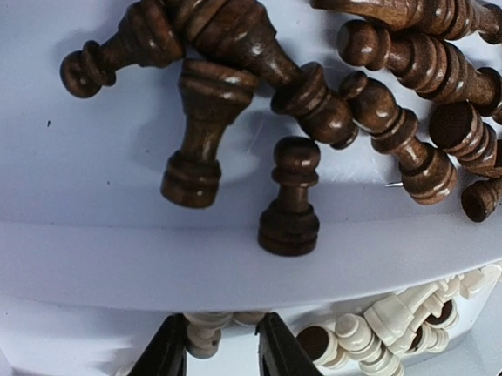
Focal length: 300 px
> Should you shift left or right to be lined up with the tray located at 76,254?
left
